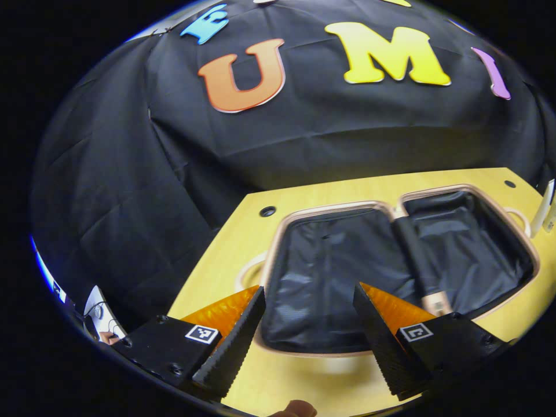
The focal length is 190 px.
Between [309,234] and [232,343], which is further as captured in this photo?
[309,234]

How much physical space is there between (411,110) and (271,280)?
23.00 inches

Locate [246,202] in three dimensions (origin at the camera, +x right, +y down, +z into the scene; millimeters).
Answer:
(-111, -24, 640)

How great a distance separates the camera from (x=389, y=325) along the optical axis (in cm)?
6.5

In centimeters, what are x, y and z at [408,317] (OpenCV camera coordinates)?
(6.9, 7.1, 6.7)

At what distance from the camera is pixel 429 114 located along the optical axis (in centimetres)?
33.2

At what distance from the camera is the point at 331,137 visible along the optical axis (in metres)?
0.48

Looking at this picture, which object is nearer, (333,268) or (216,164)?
(333,268)

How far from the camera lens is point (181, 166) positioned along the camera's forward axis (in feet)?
2.09

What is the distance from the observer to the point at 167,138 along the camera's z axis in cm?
56.9

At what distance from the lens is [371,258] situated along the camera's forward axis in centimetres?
24.9

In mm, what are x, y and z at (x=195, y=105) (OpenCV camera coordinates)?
(-307, -399, 505)

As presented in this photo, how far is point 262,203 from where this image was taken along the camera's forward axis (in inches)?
23.29

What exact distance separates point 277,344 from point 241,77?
0.71 metres

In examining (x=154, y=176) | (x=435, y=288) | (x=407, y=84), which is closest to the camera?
(x=435, y=288)

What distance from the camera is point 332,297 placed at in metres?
0.22

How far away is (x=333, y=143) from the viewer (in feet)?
1.60

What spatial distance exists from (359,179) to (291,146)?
238 mm

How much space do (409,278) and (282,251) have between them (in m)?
0.21

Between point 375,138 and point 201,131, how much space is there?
1.839 feet

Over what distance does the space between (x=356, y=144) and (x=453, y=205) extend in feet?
1.06

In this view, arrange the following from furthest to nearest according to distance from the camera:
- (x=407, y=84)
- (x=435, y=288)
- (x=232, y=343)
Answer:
(x=407, y=84)
(x=435, y=288)
(x=232, y=343)

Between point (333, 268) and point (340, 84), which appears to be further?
point (340, 84)
